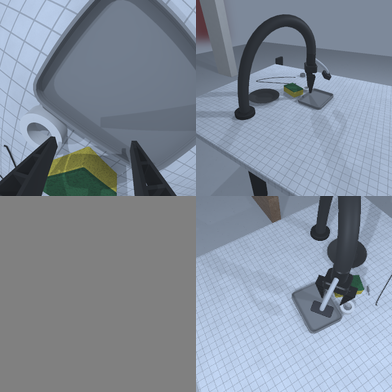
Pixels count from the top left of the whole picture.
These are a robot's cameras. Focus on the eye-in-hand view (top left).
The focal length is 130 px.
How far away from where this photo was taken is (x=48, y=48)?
11.0 cm

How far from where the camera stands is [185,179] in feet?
0.541

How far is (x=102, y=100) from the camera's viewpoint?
0.120 m

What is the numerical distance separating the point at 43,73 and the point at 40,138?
0.260 feet

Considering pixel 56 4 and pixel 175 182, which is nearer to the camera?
pixel 56 4

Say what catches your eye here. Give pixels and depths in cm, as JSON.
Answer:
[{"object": "tray", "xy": [132, 81], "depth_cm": 11.0}, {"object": "sponge", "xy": [81, 175], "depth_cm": 11.7}]

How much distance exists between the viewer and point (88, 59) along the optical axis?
0.108 m

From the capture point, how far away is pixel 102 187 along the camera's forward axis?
0.122m

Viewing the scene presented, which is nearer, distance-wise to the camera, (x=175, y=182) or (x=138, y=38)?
(x=138, y=38)

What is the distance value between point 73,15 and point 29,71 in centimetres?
7.0

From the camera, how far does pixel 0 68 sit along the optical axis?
12.4 cm

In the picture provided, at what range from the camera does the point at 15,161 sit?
19.2 centimetres

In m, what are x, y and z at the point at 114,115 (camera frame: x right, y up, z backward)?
(0.015, -0.017, -0.125)

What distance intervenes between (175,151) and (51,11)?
0.663ft

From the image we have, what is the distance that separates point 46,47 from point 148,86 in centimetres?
10.0

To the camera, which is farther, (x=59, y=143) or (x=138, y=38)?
(x=59, y=143)

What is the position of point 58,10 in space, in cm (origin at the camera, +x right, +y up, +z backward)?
(-3.6, 7.7, -9.6)

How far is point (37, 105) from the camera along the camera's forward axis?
136 mm
